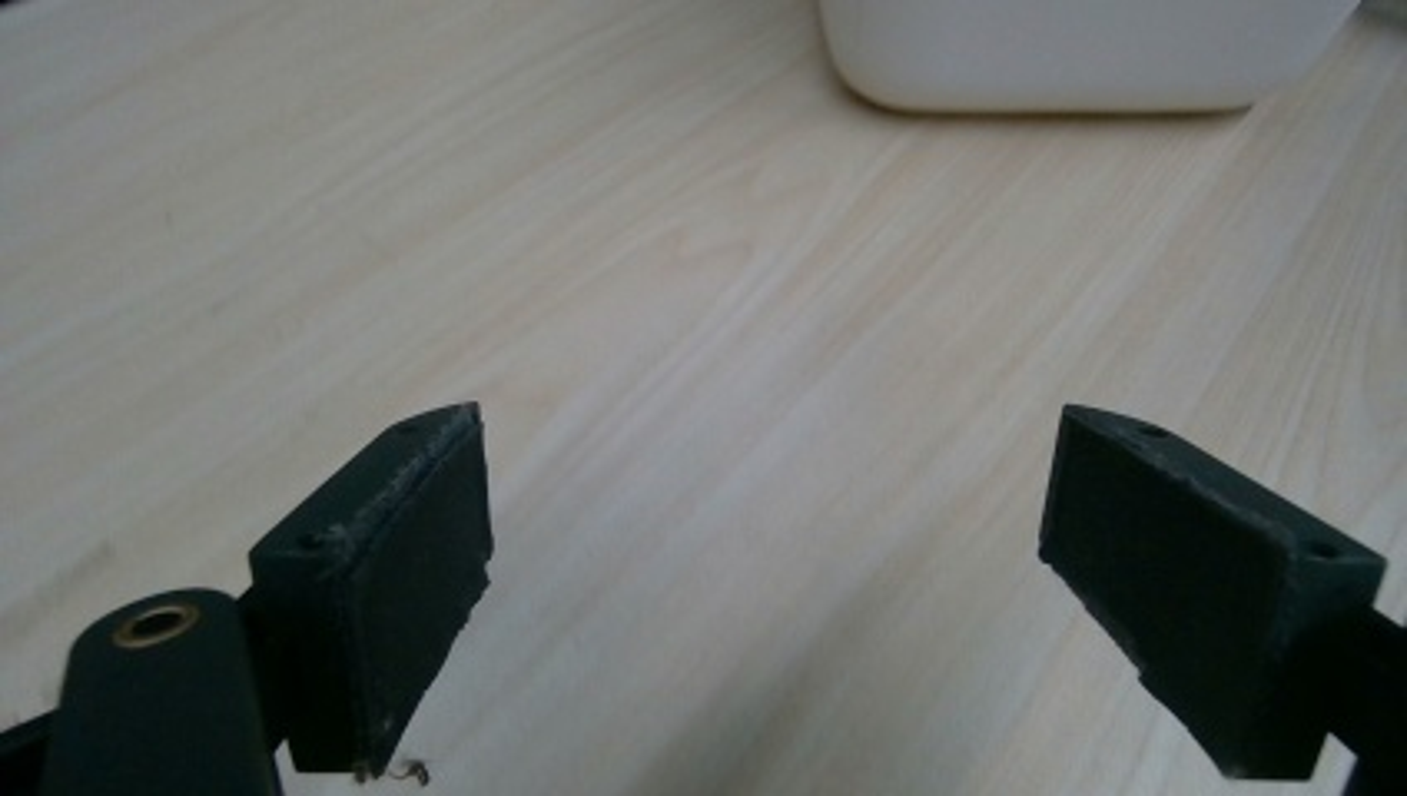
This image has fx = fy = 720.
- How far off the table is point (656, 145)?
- 0 cm
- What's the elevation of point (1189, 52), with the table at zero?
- 3 cm
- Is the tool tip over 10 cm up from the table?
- no
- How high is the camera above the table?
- 16 cm
